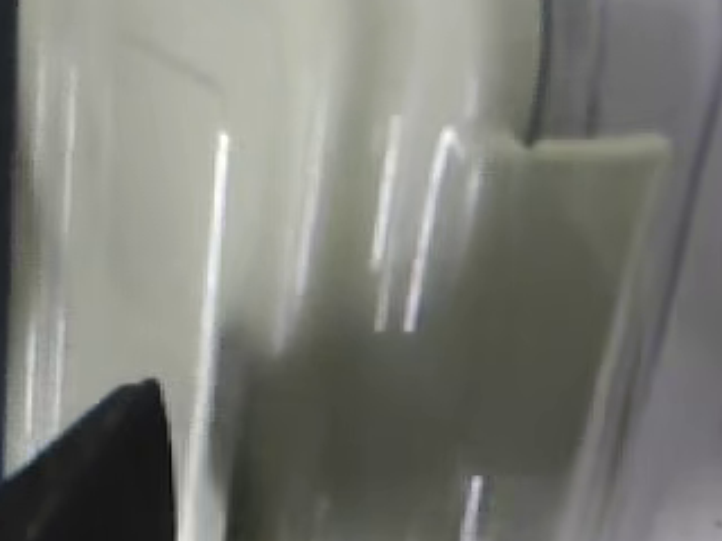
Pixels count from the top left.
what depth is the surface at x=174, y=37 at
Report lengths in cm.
The camera is 12.6 cm from the surface at x=174, y=37.

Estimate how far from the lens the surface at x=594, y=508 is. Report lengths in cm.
About 15.7 cm.

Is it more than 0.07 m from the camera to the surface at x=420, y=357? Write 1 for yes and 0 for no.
1

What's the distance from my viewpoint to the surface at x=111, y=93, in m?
Looks like 0.141 m.

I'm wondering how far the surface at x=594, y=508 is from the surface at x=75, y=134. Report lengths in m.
~0.088 m

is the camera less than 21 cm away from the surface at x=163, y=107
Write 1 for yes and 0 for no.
1

